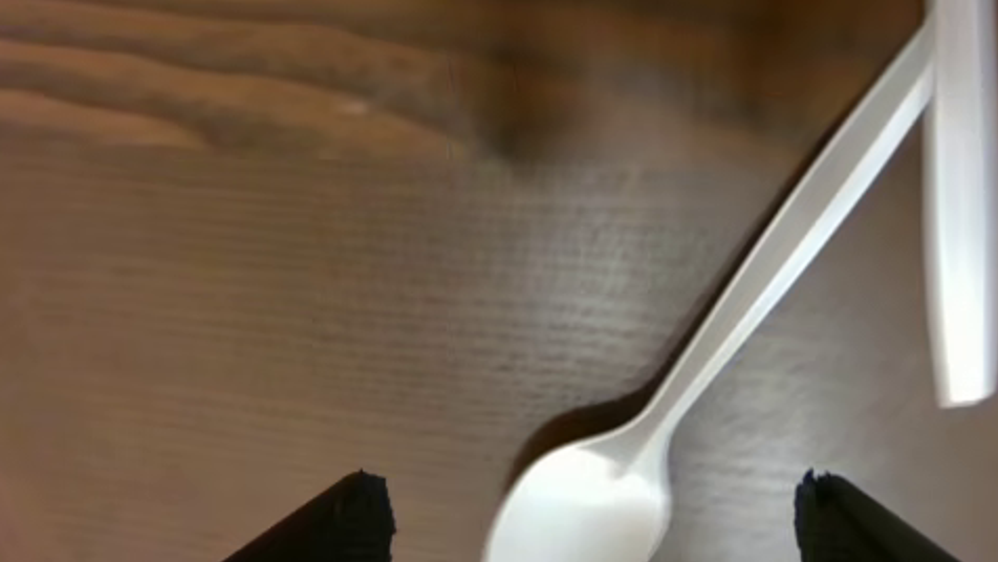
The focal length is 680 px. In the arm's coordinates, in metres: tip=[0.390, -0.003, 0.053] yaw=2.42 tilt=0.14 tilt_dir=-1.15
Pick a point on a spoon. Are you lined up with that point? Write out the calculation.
Spoon: at (583, 516)
Going straight down, the gripper lands at: (617, 316)
Gap right in the image ≈ -0.006 m
Gap up in the image ≈ -0.048 m
Image right, in the arm's axes = (cos(yaw), sin(yaw)) = (cos(2.42), sin(2.42)) = (-0.751, 0.661)
Image up, in the arm's axes = (-sin(yaw), cos(yaw)) = (-0.661, -0.751)
Move = gap right × image right + gap up × image up = -0.006 × (-0.751, 0.661) + (-0.048) × (-0.661, -0.751) = (0.036, 0.032) m
Goal = tip + move = (0.390, -0.003) + (0.036, 0.032) = (0.426, 0.029) m
Distance to move = √(0.036² + 0.032²) = 0.048 m
Lined up (within 0.02 m)? 0.048 ≥ 0.02, so no
